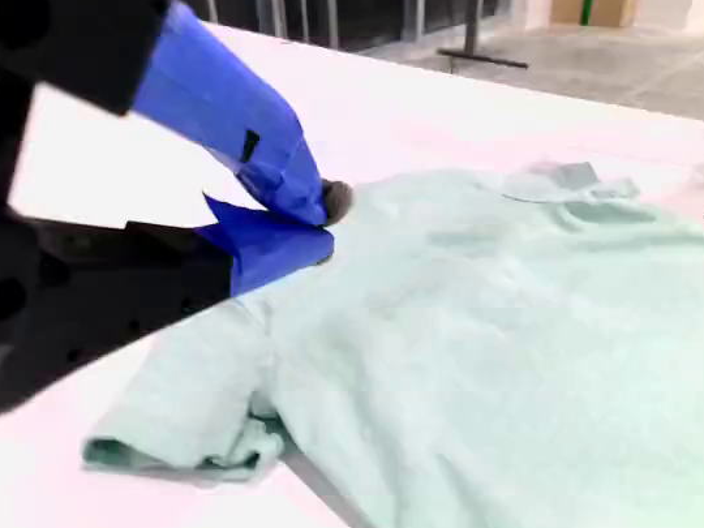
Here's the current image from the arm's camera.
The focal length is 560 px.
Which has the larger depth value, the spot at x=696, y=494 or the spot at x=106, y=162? I'd go with the spot at x=106, y=162.
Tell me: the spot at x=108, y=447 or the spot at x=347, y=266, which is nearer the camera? The closer one is the spot at x=108, y=447.
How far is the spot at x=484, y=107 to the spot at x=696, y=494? Looks like 34.8 cm.
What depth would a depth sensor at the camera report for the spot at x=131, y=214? 33.0 cm.
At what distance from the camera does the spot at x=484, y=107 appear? The camera is 44.1 cm from the spot at x=484, y=107.
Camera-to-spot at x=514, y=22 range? 319.7 cm or so.
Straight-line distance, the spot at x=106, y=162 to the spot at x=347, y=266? It's about 22.1 cm.
